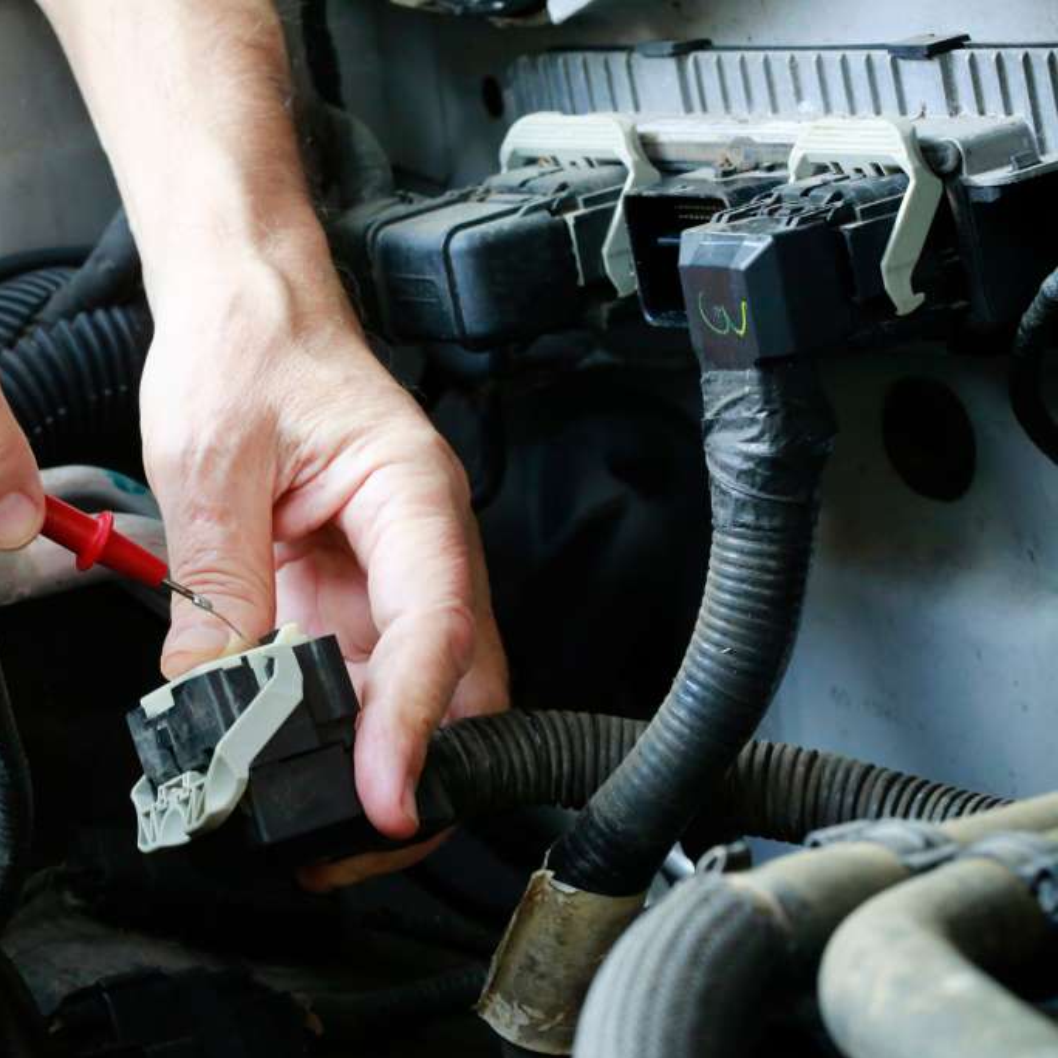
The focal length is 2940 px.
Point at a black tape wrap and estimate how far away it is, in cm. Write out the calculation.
Pixel: (727, 625)
Edge pixels: (624, 893), (809, 365)
Apparent size = sqrt((809 - 624)^2 + (893 - 365)^2) = 559 px
Physical size: about 15.8 cm
Depth = focal length * physical size / apparent size = 2940 * 15.8 / 559 = 83.1 cm
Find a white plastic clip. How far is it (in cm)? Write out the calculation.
Pixel: (229, 754)
Edge pixels: (146, 853), (303, 634)
Apparent size = sqrt((303 - 146)^2 + (853 - 634)^2) = 269 px
Physical size: about 7.8 cm
Depth = focal length * physical size / apparent size = 2940 * 7.8 / 269 = 85.2 cm
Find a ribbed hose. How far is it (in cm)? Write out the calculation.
Pixel: (727, 811)
Edge pixels: (427, 755), (995, 806)
Apparent size = sqrt((995 - 427)^2 + (806 - 755)^2) = 570 px
Physical size: about 17.2 cm
Depth = focal length * physical size / apparent size = 2940 * 17.2 / 570 = 88.7 cm
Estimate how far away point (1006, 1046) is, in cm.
57.1
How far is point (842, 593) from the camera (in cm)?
104.5
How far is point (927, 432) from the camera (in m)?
0.989
